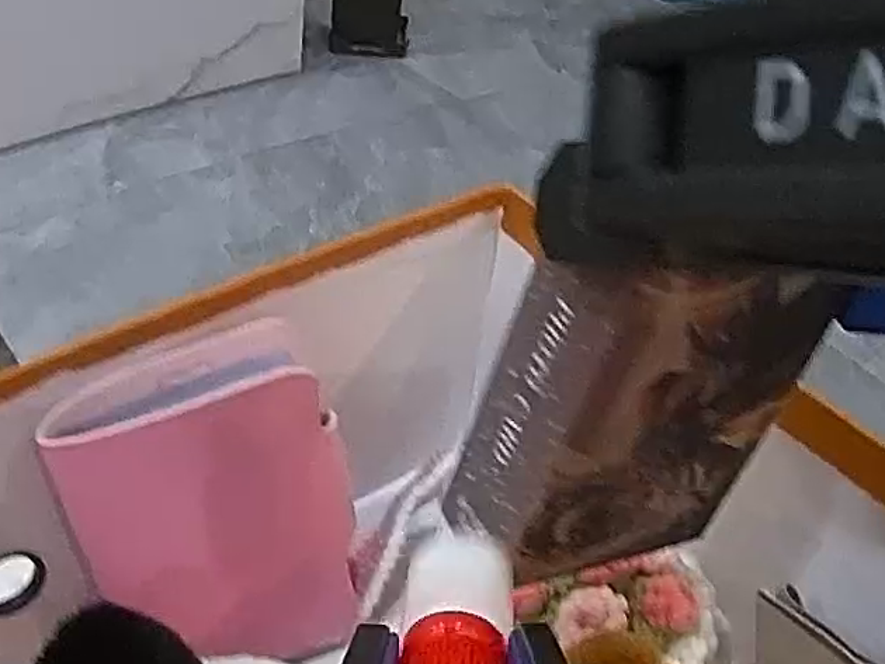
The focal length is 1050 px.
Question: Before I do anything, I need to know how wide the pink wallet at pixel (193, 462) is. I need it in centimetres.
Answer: About 7.5 centimetres.

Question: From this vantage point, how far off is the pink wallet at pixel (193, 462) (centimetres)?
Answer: It's about 25.3 centimetres away.

